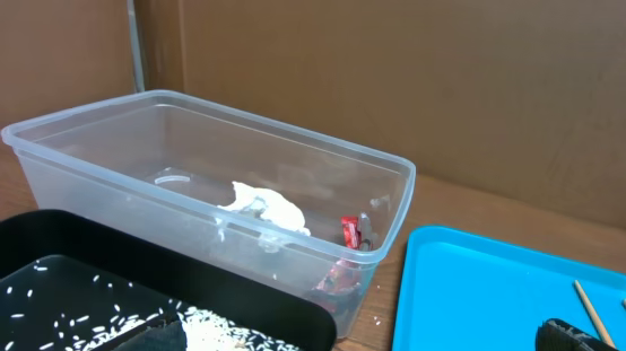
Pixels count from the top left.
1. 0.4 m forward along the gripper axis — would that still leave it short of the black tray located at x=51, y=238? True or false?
False.
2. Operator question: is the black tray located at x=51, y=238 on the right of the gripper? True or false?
False.
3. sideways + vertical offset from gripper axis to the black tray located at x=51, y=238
0.258 m to the left / 0.086 m down.
